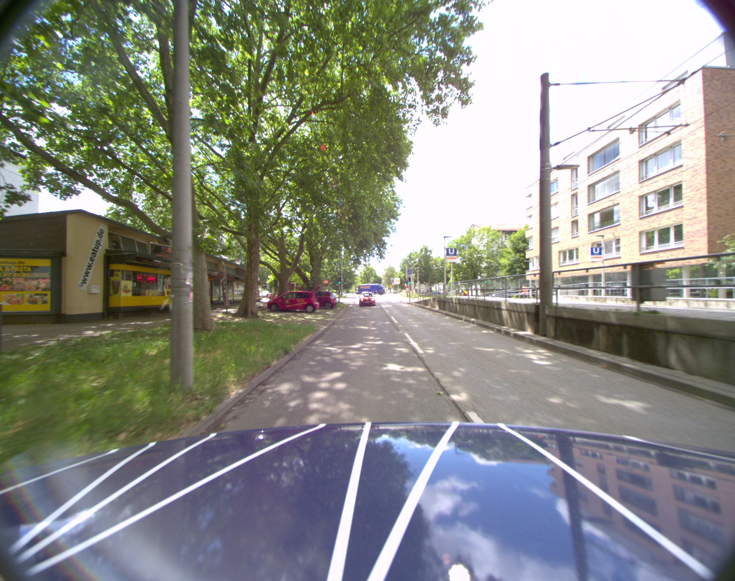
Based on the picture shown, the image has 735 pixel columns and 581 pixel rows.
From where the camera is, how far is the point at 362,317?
16225 mm

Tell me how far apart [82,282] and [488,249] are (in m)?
53.1

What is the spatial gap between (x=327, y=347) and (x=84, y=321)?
10.3 meters

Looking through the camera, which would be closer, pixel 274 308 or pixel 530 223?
pixel 274 308

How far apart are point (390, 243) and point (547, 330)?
60.5 ft

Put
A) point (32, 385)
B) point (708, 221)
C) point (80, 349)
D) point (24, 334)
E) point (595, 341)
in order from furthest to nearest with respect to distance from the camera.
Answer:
1. point (708, 221)
2. point (24, 334)
3. point (80, 349)
4. point (595, 341)
5. point (32, 385)

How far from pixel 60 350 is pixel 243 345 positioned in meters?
3.96

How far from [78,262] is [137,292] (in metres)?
2.83

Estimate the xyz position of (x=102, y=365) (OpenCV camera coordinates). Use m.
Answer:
(-4.63, 1.25, 4.48)

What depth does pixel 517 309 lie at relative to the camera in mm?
8250

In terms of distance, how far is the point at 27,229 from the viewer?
9.62m

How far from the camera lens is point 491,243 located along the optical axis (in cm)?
5671

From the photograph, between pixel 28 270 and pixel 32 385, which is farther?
pixel 28 270

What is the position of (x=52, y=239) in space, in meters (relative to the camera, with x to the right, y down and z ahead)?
(-12.02, -2.05, 9.79)

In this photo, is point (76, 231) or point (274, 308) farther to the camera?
point (274, 308)

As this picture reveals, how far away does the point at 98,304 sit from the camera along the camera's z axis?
10.8 metres

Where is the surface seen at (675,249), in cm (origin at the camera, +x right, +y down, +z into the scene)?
(2104, -302, 1771)

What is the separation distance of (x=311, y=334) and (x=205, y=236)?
2211 inches

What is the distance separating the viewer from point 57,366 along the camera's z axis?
4.50m

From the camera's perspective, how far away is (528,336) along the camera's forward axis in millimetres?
7642

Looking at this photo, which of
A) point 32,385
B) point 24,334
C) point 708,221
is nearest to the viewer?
point 32,385

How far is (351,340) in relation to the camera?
887cm

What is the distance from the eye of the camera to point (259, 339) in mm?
7524
